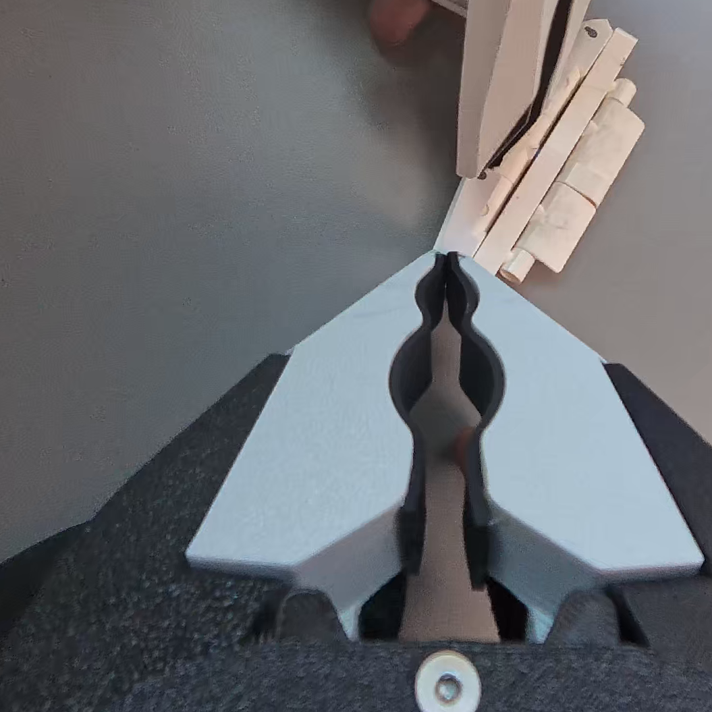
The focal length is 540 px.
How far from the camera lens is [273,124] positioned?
165 mm

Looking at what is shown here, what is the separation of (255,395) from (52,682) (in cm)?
4.1

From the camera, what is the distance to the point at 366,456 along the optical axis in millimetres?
80

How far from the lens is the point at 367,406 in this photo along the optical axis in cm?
8.8

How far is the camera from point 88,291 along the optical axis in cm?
16.4

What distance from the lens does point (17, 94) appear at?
0.170m

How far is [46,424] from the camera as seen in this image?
0.161m

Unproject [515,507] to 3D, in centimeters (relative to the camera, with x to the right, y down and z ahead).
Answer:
(2.1, 1.9, 7.0)

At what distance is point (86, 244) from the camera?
0.541 feet

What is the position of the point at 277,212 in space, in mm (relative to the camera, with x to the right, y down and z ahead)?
(-21, -43, 163)

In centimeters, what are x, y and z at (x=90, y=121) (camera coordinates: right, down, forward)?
(-7.4, -6.9, 16.8)

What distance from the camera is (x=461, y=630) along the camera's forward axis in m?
0.150

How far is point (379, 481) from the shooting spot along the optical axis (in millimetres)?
76
